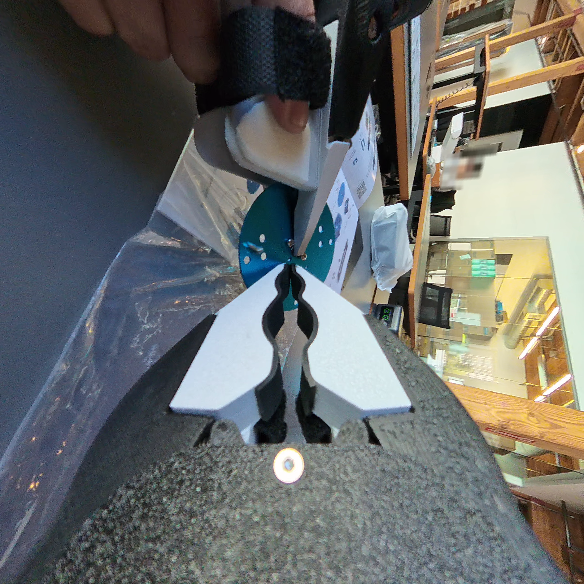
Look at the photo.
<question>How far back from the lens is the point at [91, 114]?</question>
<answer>10.7 centimetres</answer>
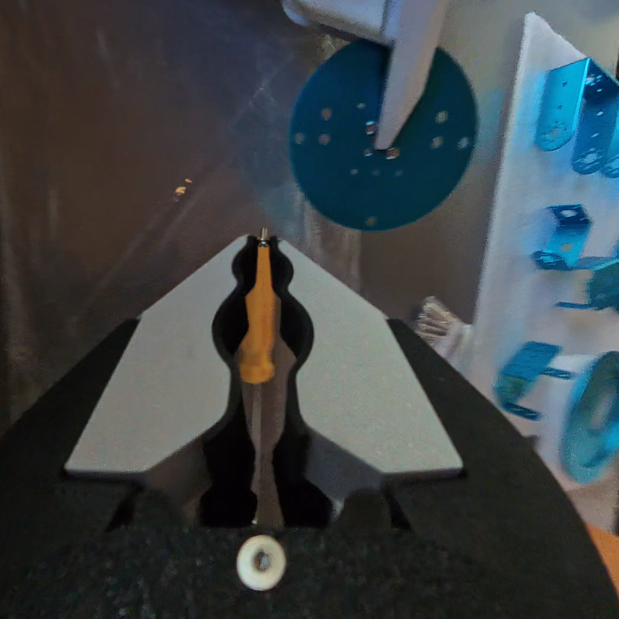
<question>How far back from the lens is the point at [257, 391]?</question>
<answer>21.0 centimetres</answer>
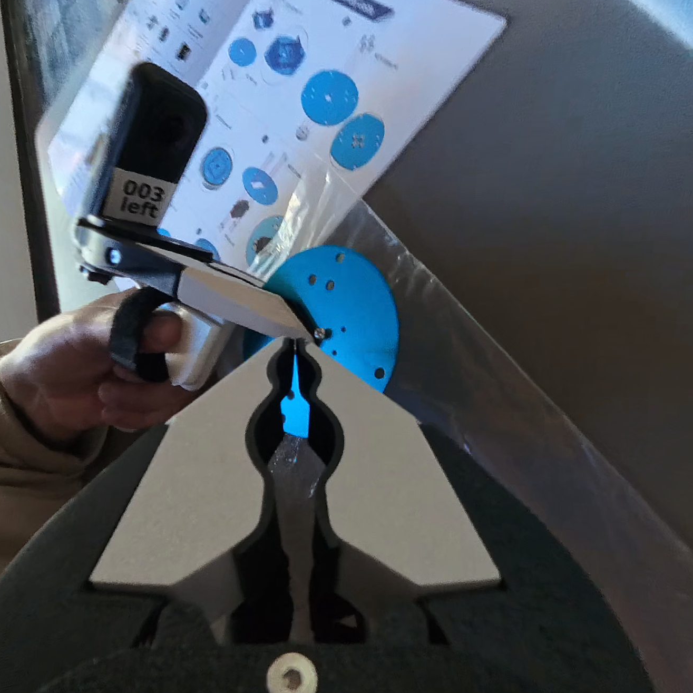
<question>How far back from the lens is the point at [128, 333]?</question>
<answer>18.6 centimetres</answer>
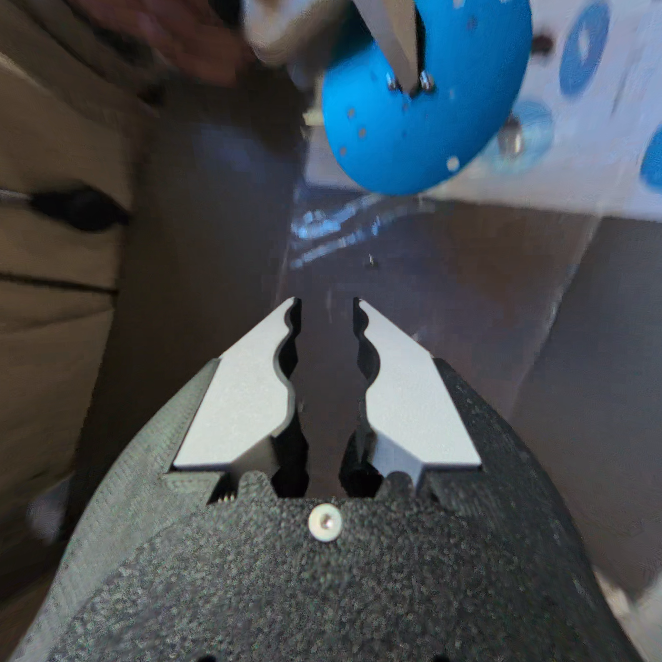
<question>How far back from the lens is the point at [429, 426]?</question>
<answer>7.1 centimetres</answer>
